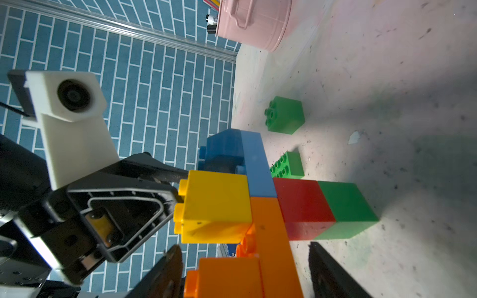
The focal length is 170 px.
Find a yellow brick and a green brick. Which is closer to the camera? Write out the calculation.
Yellow brick: pixel (212, 216), depth: about 8.9 cm
Green brick: pixel (287, 168), depth: about 21.2 cm
Depths: 8.9 < 21.2
Closer: yellow brick
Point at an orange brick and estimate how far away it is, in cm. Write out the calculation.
Position in the image: (227, 277)
Edges: (186, 277), (260, 277)
Span in the image = 260 - 186 = 74 px
Physical span: about 3.2 cm
Depth = focal length * physical span / span in the image = 170 * 3.2 / 74 = 7.4 cm
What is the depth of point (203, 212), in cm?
8.9
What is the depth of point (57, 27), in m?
0.626
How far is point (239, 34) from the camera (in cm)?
30.3
